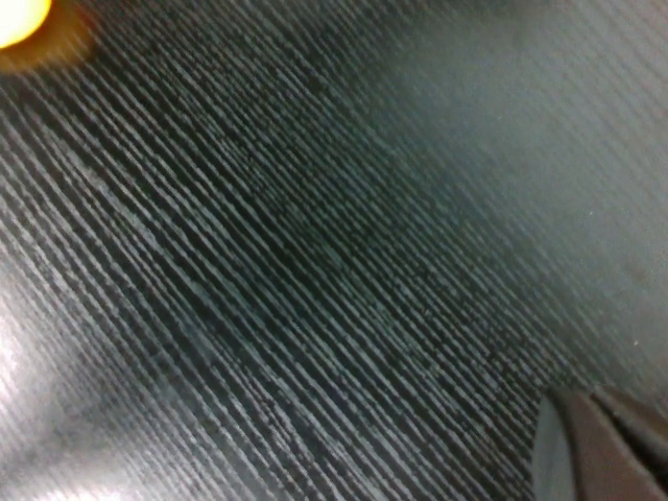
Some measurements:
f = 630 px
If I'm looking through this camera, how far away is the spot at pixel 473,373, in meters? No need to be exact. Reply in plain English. 0.24 m or so.
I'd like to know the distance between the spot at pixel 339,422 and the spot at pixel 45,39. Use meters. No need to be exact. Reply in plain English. Around 0.20 m, point to point.
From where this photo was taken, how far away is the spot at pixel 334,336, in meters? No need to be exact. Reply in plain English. It's about 0.25 m away.
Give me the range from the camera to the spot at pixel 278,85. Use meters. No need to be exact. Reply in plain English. About 0.26 m.
